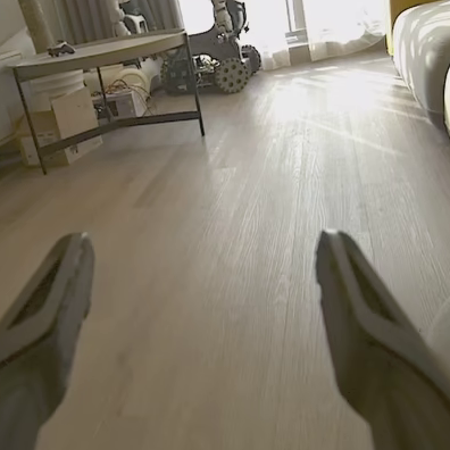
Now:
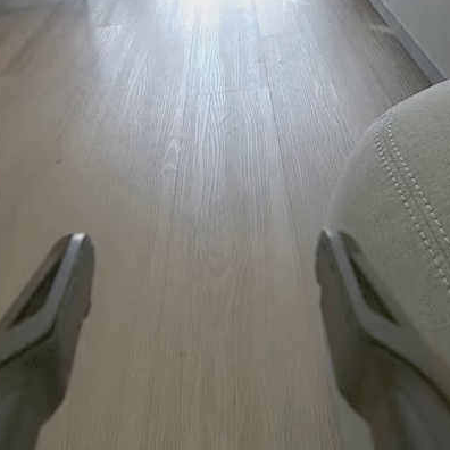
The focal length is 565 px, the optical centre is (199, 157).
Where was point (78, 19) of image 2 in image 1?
[198, 161]
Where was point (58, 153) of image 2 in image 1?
[184, 284]
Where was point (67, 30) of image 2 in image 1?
[189, 170]
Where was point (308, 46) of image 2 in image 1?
[408, 198]
